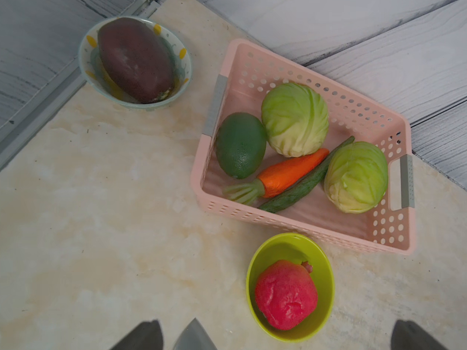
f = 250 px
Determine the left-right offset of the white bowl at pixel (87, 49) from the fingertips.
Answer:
8.0 in to the left
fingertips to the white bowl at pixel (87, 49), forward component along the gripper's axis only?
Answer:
roughly 9.9 in
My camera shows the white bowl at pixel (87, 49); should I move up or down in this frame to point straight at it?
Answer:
up
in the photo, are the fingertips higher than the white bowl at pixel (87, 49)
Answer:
no
